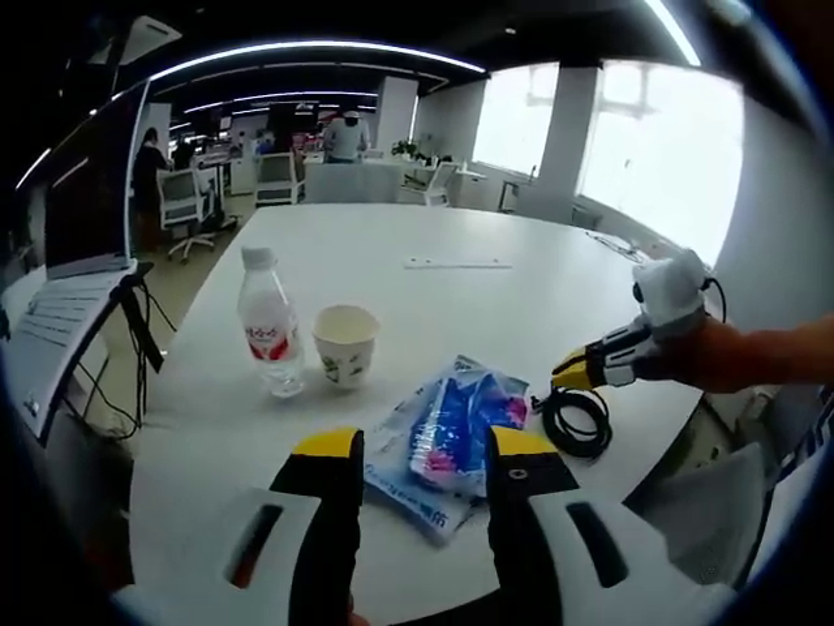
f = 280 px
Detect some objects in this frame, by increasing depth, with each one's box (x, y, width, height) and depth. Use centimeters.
1. clear plastic water bottle: [238, 248, 66, 150], 21.2 cm
2. blue plastic packet: [409, 357, 117, 141], 24.6 cm
3. coiled black cable: [532, 387, 80, 73], 26.7 cm
4. blue plastic packet: [364, 356, 164, 189], 27.9 cm
5. white paper cup: [313, 305, 66, 84], 30.3 cm
6. white plastic strip: [403, 257, 109, 13], 61.6 cm
7. white office chair: [255, 153, 49, 54], 211.4 cm
8. white office chair: [400, 162, 59, 44], 253.3 cm
9. green potted plant: [391, 140, 26, 20], 311.9 cm

